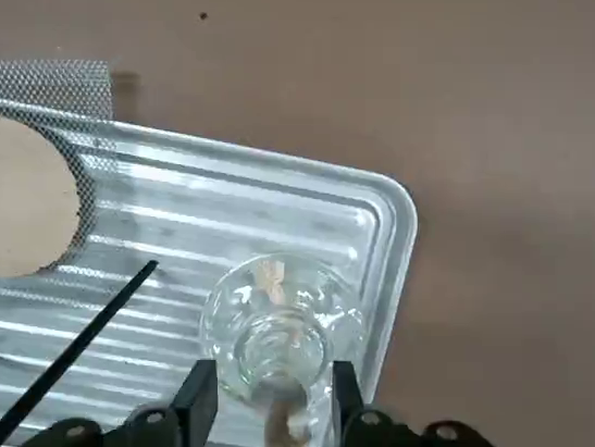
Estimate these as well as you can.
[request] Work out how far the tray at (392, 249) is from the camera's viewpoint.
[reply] 228 millimeters
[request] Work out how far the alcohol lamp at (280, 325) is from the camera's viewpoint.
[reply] 183 millimeters
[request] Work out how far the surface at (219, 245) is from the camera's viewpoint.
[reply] 231 millimeters
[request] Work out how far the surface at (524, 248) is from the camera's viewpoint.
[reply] 237 millimeters
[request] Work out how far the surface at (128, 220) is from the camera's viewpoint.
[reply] 228 millimeters
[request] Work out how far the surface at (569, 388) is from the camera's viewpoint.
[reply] 253 millimeters
